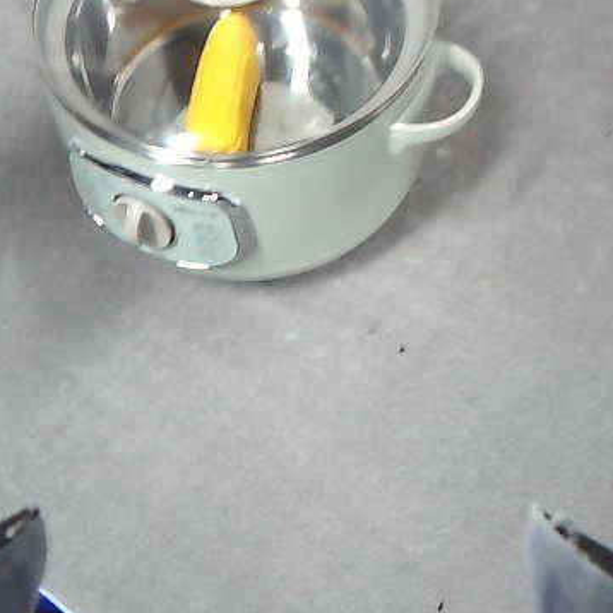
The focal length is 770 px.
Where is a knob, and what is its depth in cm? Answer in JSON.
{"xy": [146, 228], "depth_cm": 45.8}
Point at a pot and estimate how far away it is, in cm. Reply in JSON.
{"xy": [351, 53], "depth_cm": 53.4}
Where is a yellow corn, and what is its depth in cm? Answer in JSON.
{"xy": [226, 79], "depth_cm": 50.7}
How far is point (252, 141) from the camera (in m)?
0.53
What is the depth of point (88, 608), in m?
0.45
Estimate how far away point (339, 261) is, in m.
0.54
